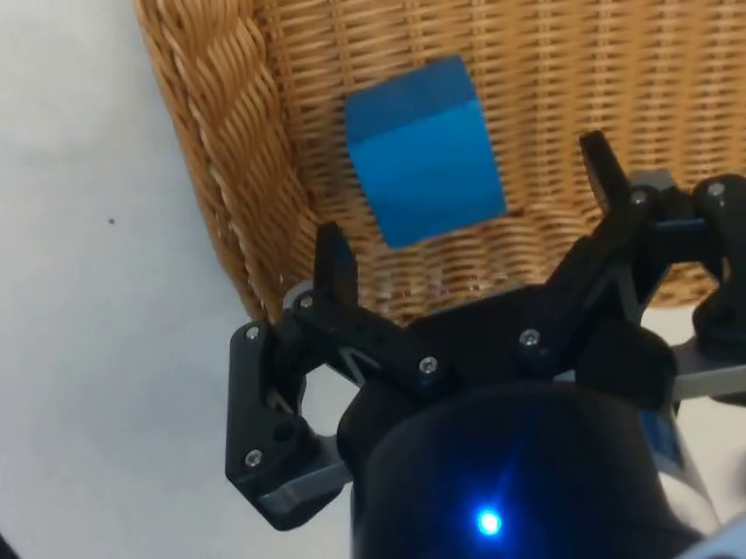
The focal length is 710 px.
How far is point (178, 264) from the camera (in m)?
0.364
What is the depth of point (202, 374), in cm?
40.8
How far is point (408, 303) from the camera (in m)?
0.324
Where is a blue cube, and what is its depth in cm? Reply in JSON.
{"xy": [417, 139], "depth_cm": 25.8}
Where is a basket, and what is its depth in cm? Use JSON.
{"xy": [258, 75], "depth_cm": 28.6}
